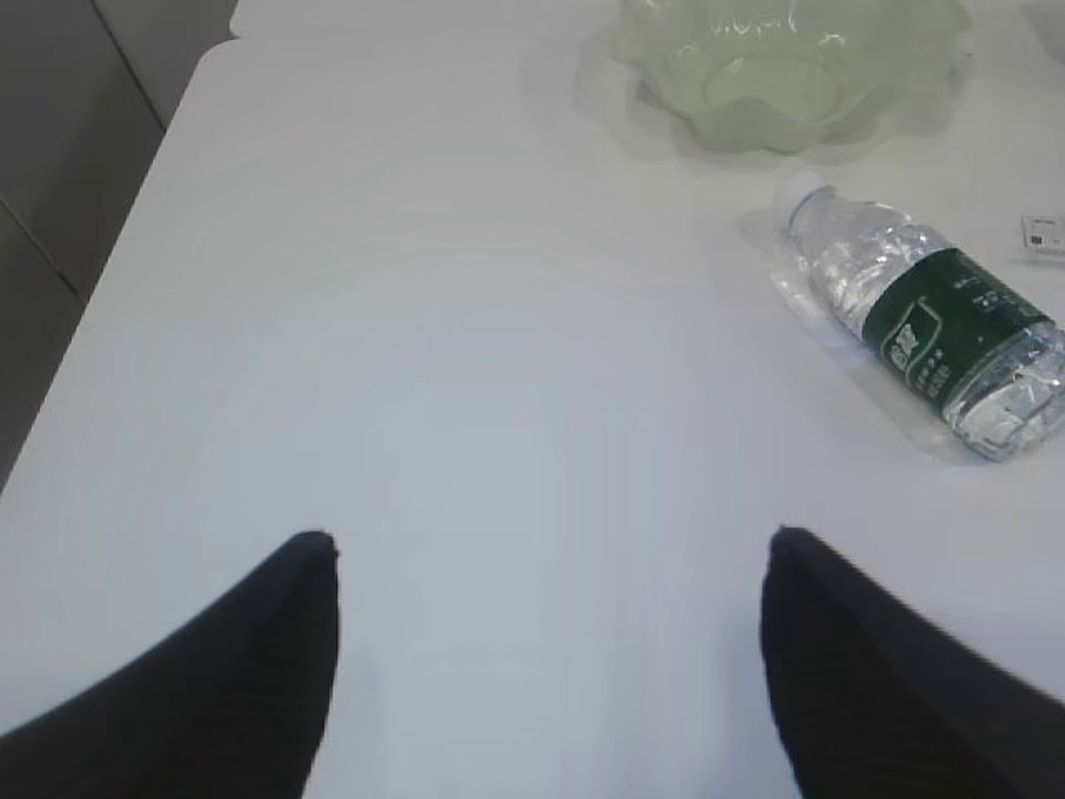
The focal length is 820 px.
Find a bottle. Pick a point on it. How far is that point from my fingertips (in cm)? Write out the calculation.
Where the fingertips would meet: at (548, 587), depth: about 12.0 cm
Bottle: at (956, 333), depth: about 35.8 cm
Forward = object depth - fingertip depth = 35.8 - 12.0 = 23.8 cm
Right of the fingertips: about 18.1 cm
Down from the fingertips: about -4.8 cm
Straight-line distance = sqrt(forward^2 + right^2 + down^2) = sqrt(23.8^2 + 18.1^2 + (-4.8)^2) = 30.3 cm
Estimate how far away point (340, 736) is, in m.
0.329
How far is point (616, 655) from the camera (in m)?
0.338
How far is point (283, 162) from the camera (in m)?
0.567
